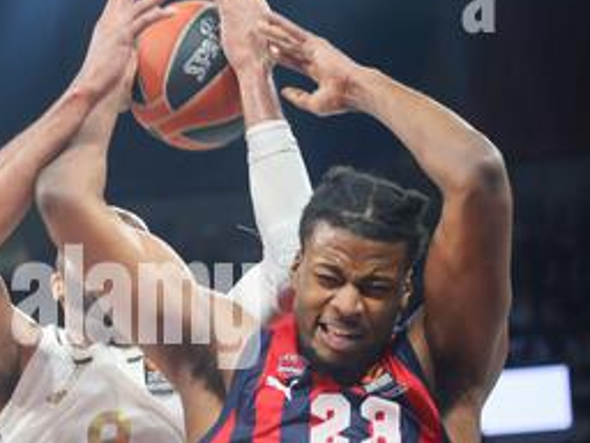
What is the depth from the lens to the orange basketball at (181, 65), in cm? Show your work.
Opposite edges: (187, 0), (187, 150)
True span across the line of sight ≈ 39.2 cm
Span in pixels = 150 − 0 = 150 px
Focal length ≈ 1530 px
Distance = focal length × true span / span in pixels = 1530 × 39.2 / 150 = 399.8 cm
